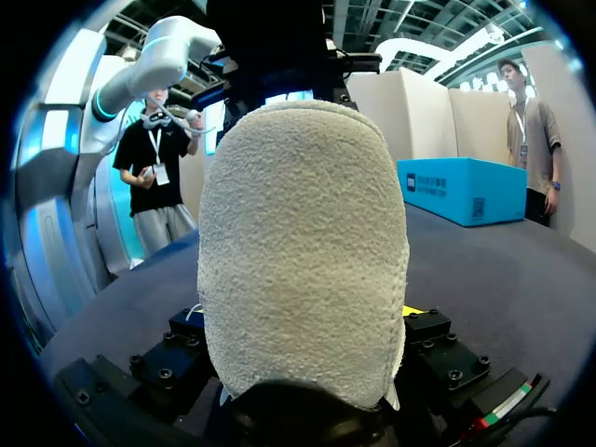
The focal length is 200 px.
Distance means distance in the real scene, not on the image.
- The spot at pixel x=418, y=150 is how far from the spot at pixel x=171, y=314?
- 1.82 m
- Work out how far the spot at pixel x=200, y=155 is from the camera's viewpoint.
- 1.84 m
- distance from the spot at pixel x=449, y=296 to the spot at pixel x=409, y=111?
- 1.74 m
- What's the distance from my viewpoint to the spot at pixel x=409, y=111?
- 1.30 m
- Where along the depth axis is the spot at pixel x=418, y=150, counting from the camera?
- 1.41 m
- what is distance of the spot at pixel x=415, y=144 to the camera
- 1.39 m
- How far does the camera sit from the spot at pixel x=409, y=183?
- 0.55 m
